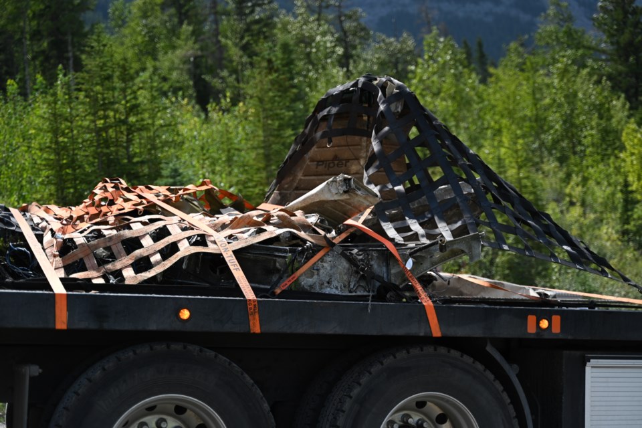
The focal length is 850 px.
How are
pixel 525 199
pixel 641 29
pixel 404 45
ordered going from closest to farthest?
pixel 525 199 → pixel 641 29 → pixel 404 45

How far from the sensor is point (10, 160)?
74.8ft

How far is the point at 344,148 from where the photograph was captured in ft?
22.8

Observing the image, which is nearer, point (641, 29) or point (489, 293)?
point (489, 293)

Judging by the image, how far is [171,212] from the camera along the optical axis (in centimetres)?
539

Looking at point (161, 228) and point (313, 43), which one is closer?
point (161, 228)

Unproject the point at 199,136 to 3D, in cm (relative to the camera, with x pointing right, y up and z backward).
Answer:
(-518, 333, -3612)

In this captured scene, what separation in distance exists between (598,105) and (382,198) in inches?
1702

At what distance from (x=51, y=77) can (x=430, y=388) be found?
52.0 metres

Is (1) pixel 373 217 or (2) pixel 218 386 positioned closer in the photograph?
(2) pixel 218 386

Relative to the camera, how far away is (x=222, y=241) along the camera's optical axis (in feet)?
15.4

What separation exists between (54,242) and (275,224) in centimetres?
128

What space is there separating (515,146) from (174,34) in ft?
148

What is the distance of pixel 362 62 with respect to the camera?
59.2 m

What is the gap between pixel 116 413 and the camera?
4.05m

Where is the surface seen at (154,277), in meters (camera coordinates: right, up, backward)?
(-0.92, -0.35, -4.68)

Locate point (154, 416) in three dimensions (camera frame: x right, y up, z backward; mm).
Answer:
(-832, -1012, -4219)

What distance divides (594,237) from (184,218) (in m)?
29.1

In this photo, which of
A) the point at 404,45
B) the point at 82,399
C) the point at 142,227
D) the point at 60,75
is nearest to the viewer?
the point at 82,399

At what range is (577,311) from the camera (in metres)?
4.93

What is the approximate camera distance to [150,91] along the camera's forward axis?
3341 cm

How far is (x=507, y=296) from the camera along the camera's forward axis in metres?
6.29

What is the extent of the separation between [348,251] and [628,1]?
2139 inches
